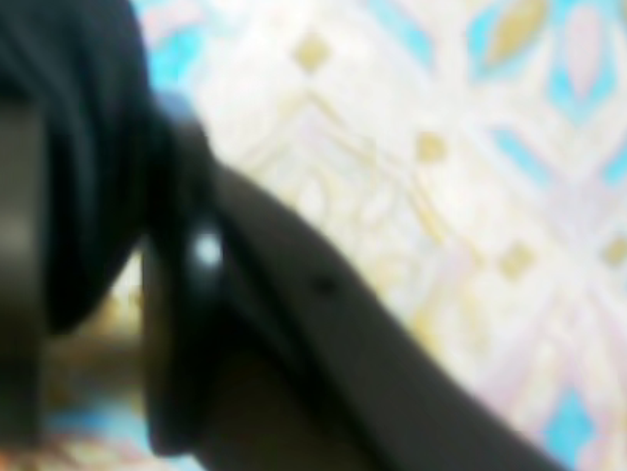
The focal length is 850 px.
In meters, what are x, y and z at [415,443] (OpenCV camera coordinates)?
(0.007, 0.015, 0.068)

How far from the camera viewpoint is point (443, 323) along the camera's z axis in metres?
0.199

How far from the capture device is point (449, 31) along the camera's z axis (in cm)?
18.3

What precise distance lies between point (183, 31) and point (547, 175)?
0.278ft

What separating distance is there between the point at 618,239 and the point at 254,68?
0.091 metres

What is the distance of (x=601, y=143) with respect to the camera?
0.662ft

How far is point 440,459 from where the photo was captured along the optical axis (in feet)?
0.220

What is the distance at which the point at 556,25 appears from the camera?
19.1 centimetres

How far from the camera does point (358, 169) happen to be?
18.3 centimetres

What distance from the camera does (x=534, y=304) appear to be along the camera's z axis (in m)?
0.206

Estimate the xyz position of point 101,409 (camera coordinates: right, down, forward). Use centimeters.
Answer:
(-4.5, 3.8, 17.8)

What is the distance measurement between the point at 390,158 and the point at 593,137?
0.045m

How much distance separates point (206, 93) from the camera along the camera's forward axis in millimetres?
167

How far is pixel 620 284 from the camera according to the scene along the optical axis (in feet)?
0.698

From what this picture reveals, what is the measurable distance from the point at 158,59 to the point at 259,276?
88 millimetres

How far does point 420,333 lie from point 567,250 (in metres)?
0.037

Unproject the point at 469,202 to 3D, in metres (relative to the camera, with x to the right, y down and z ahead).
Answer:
(0.031, -0.007, 0.194)
